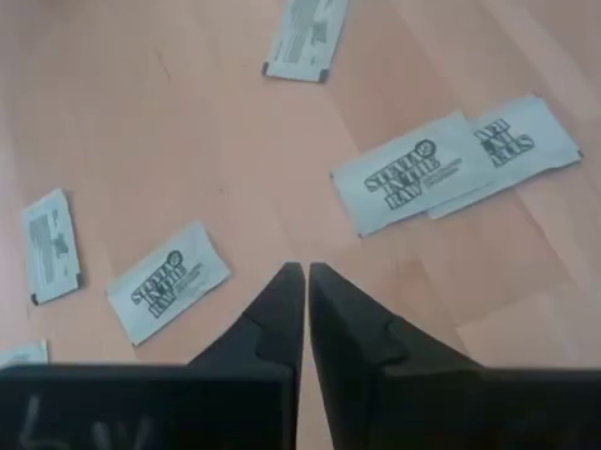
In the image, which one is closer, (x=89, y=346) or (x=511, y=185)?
(x=511, y=185)

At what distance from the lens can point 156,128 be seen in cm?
22.4

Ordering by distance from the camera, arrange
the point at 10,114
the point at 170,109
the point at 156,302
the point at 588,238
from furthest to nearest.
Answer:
the point at 10,114
the point at 170,109
the point at 156,302
the point at 588,238

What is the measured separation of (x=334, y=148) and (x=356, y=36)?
0.201ft

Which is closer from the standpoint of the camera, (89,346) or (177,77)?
(89,346)

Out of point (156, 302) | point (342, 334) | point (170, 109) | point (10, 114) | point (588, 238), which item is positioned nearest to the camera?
point (342, 334)

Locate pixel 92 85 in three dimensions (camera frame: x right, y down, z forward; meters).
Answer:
(-0.129, -0.087, 0.241)

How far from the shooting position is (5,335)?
0.214 meters

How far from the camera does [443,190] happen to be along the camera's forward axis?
183mm

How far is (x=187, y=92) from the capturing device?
22.4 centimetres

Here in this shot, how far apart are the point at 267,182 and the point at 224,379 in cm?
17.3

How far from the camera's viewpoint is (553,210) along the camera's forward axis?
0.174 meters

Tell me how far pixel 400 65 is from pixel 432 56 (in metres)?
0.015

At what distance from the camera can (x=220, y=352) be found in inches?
2.43

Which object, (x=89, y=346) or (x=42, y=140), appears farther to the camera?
(x=42, y=140)

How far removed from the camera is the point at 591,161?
0.175m

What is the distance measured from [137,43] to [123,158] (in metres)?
0.076

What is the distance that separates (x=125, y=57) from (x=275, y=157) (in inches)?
4.83

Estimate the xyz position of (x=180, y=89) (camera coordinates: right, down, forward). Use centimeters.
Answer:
(-6.9, -7.8, 22.6)

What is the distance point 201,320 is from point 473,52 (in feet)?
0.585

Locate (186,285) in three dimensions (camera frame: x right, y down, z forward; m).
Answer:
(-0.057, 0.030, 0.198)

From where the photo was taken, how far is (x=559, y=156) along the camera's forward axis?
0.582 ft

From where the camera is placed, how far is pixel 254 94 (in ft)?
0.704
